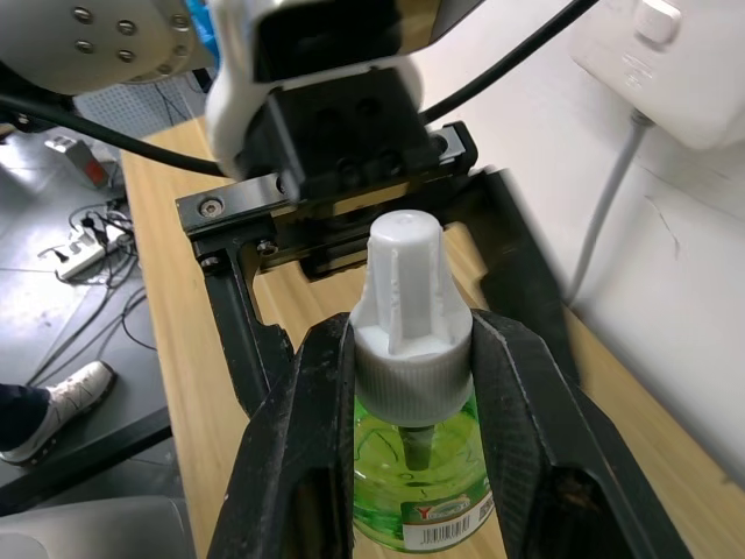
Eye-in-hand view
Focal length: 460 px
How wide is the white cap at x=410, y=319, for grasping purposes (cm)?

About 2.4 centimeters, judging by the image.

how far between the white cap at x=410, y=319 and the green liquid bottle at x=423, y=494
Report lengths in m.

About 0.046 meters.

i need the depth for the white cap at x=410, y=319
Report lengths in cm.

It's about 8.6 centimeters away.

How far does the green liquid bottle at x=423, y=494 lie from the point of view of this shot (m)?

Its depth is about 0.105 meters.

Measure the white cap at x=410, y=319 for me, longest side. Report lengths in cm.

around 4.3 centimeters

